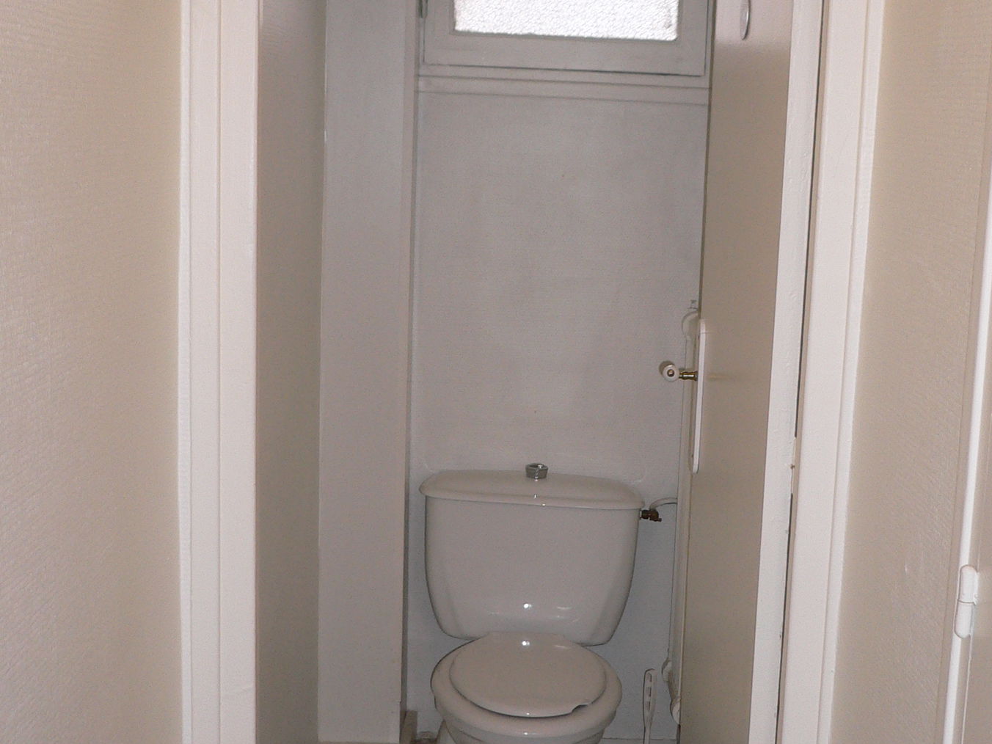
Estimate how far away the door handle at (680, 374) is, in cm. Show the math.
Edge pixels: (699, 318), (691, 471)
Real span ≈ 23.9 cm
Span in the image = √((699 − 691)² + (471 − 318)²) = 153 px
Focal length ≈ 1580 px
Distance from the camera = focal length × real span / span in the image = 1580 × 23.9 / 153 = 246.8 cm
